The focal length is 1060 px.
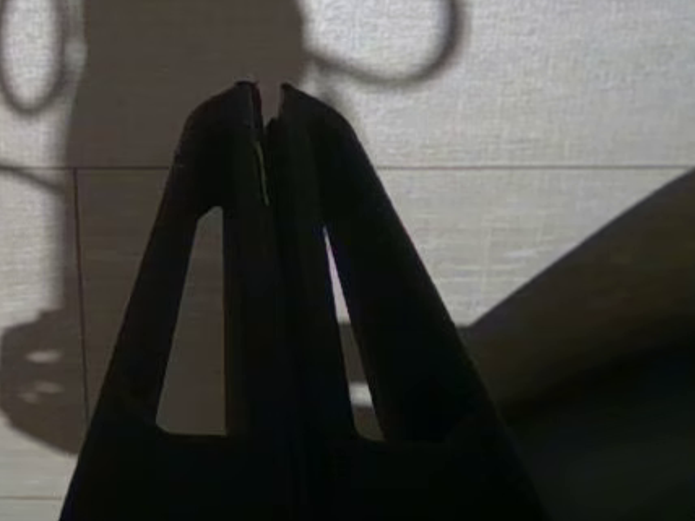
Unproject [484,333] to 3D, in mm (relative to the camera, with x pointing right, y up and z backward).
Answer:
(67, -36, -566)

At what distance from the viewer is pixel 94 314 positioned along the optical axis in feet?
1.743

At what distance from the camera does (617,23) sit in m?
0.496

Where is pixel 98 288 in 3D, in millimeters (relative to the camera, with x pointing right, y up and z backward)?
(-126, -14, -524)

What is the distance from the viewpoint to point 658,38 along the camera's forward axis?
0.503 metres

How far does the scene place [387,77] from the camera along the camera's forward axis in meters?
0.493

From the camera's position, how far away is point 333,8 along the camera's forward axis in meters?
0.473

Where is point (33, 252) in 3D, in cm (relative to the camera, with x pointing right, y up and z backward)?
(-15.6, 0.4, -51.0)

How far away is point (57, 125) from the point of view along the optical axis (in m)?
0.480

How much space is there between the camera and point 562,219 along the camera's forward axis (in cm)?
54.1

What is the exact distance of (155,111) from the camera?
0.484 meters

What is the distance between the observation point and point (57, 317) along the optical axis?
0.529 metres
